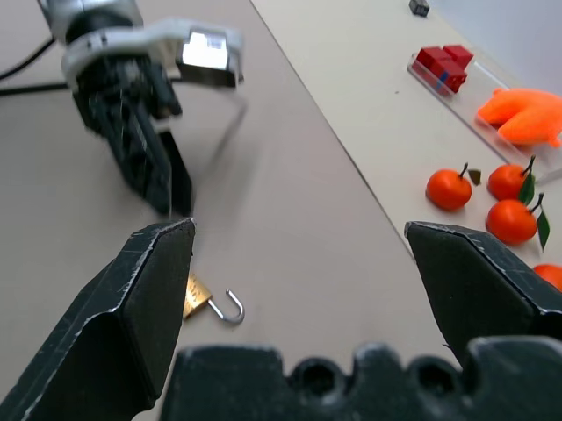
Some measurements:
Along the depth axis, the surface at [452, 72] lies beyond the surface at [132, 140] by 25 centimetres.
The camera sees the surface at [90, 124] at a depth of 23 centimetres.
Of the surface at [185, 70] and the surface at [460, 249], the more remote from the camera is the surface at [185, 70].
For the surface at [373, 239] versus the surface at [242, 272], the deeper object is the surface at [373, 239].
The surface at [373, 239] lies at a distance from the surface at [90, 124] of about 23 centimetres.
